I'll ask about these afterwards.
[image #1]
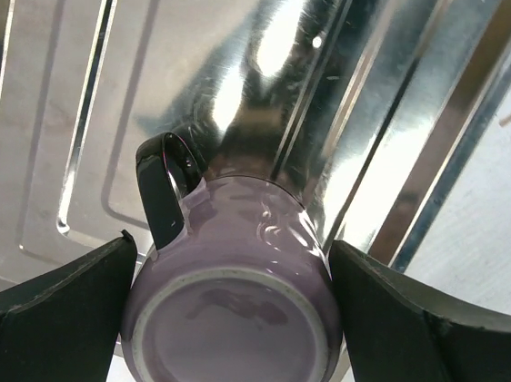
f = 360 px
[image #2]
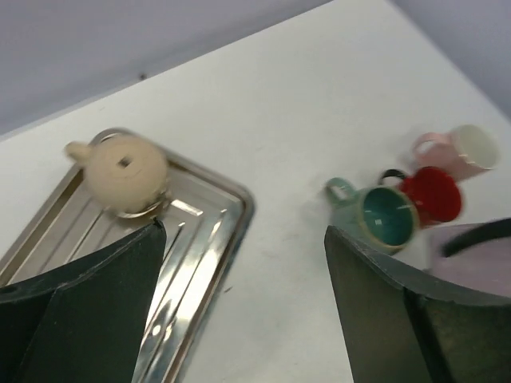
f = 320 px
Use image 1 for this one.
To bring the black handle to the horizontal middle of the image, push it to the right.
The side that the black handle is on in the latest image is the right.
